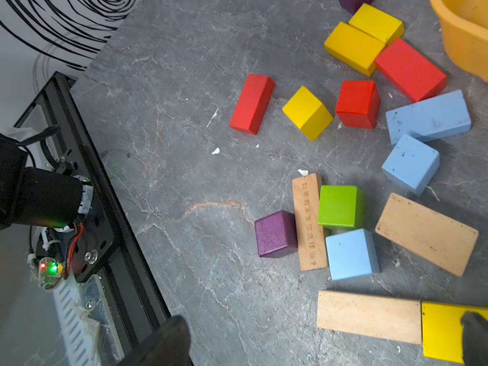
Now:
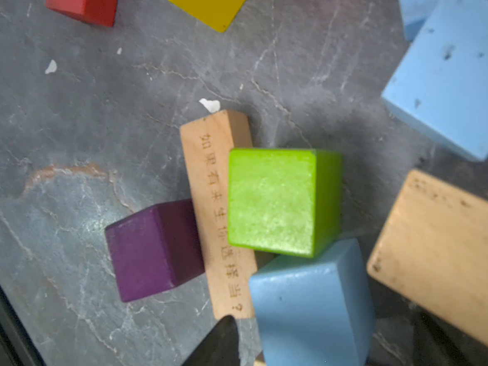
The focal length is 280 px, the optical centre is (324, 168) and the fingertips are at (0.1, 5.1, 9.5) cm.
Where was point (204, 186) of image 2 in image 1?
[301, 206]
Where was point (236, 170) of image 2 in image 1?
[323, 193]
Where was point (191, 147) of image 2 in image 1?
[297, 188]
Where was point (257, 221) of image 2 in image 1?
[331, 213]
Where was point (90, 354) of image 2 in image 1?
[209, 312]
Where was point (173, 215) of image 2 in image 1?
[288, 217]
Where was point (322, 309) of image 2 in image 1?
[357, 247]
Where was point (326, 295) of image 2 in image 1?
[359, 241]
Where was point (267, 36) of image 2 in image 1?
[333, 144]
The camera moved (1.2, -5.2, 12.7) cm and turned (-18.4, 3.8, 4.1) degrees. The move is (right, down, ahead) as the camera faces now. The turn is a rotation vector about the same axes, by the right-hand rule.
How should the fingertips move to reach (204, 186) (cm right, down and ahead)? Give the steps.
In image 1: (301, 206)
Lens distortion: small
With the camera's turn undone = (301, 206) rotated by (18.4, -3.8, -4.1) degrees = (281, 118)
Shift in x = 281 - 204 = 77 px
Pixels from centre = 281 - 324 = -43 px
Depth = (focal length * move right - pixels from centre * move ahead) / shift = (280 * 1.2 - (-43) * 12.7) / 77 = (336 - (-546.1)) / 77 = 882.1 / 77 = 11.5 cm
Right of the camera = (x - centre x) * depth / focal length = (204 - 324) * 11.5 / 280 = -4.9 cm
Down from the camera = (y - centre y) * depth / focal length = (186 - 168) * 11.5 / 280 = 0.7 cm
From the fingertips = (right, down, depth) - fingertips = (-4.9, 0.7, 11.5) - (0.1, 5.1, 9.5) = (-5.0, -4.4, 2.0) cm
Between the fingers? no
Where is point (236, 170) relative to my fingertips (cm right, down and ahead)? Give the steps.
In image 1: (323, 193)
Lens distortion: small
With the camera's turn undone = (323, 193) rotated by (18.4, -3.8, -4.1) degrees = (303, 103)
Shift in x = 303 - 236 = 67 px
Pixels from centre = 303 - 324 = -21 px
Depth = (focal length * move right - pixels from centre * move ahead) / shift = (280 * 1.2 - (-21) * 12.7) / 67 = (336 - (-266.7)) / 67 = 602.7 / 67 = 9.0 cm
Right of the camera = (x - centre x) * depth / focal length = (236 - 324) * 9.0 / 280 = -2.8 cm
Down from the camera = (y - centre y) * depth / focal length = (170 - 168) * 9.0 / 280 = 0.1 cm
From the fingertips = (right, down, depth) - fingertips = (-2.8, 0.1, 9.0) - (0.1, 5.1, 9.5) = (-2.9, -5.0, -0.5) cm
Between the fingers? no
